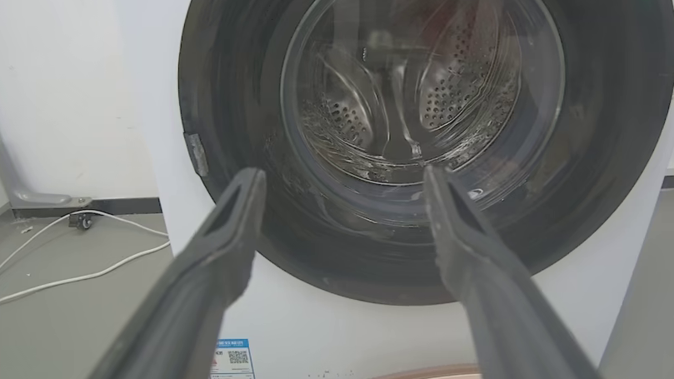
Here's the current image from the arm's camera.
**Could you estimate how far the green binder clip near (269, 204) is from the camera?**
green binder clip not visible

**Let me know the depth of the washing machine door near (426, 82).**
47.5cm

